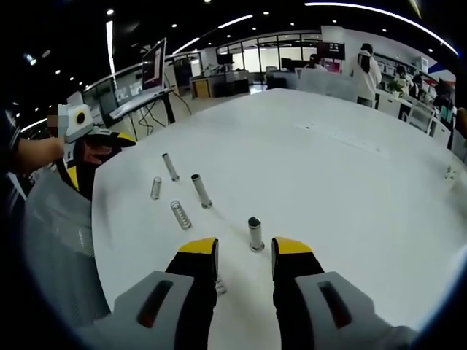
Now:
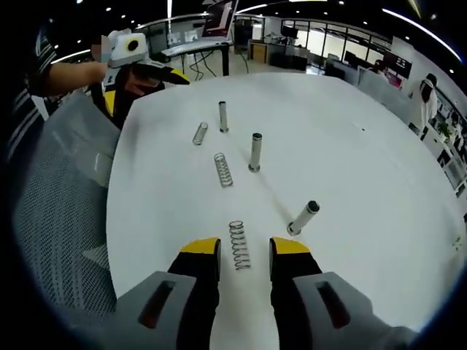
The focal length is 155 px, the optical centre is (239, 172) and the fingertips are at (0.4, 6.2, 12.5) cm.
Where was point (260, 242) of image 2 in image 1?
[231, 268]
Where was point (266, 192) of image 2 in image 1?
[223, 223]
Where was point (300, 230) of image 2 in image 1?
[263, 244]
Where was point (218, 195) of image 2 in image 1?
[182, 237]
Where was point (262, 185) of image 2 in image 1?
[217, 218]
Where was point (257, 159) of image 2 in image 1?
[205, 196]
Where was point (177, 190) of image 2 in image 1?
[148, 243]
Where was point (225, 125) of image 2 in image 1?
[174, 173]
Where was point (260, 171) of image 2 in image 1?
[213, 206]
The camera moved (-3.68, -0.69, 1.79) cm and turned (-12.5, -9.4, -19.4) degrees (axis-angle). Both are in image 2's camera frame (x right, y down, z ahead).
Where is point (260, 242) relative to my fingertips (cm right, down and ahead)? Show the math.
In image 1: (231, 268)
Lens distortion: too large to triangulate
Depth ~ 15.0 cm
Right of the camera ~ 2.1 cm
Down from the camera ~ 7.3 cm
Offset = (right, down, depth) - fingertips = (2.1, 7.3, 15.0) - (0.4, 6.2, 12.5) = (1.7, 1.1, 2.5) cm
Between the fingers? no
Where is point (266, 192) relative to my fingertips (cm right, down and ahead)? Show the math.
In image 1: (223, 223)
Lens distortion: too large to triangulate
Depth ~ 19.1 cm
Right of the camera = (x - centre x) * depth / focal length = (266 - 239) * 19.1 / 155 = 3.3 cm
Down from the camera = (y - centre y) * depth / focal length = (192 - 172) * 19.1 / 155 = 2.5 cm
Offset = (right, down, depth) - fingertips = (3.3, 2.5, 19.1) - (0.4, 6.2, 12.5) = (2.9, -3.7, 6.6) cm
Between the fingers? no
